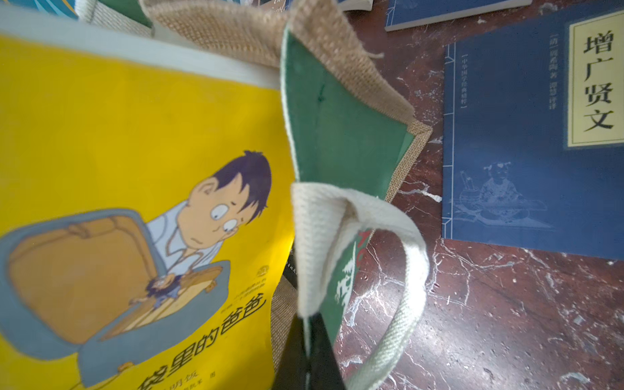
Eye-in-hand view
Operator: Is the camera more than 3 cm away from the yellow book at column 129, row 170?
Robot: Yes.
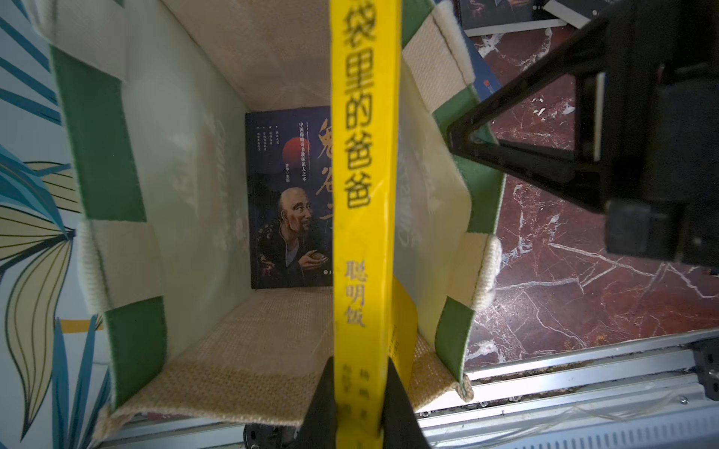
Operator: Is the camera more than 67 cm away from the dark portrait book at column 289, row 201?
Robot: No.
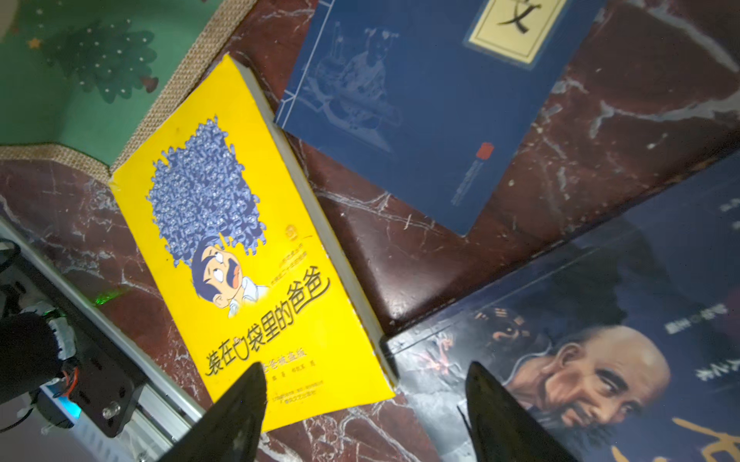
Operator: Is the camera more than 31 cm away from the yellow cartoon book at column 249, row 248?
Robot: No.
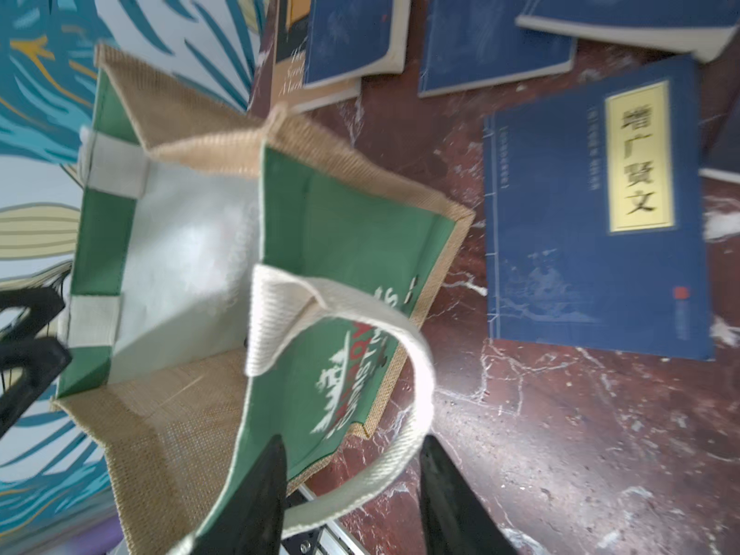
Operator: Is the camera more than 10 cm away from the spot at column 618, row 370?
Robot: Yes.
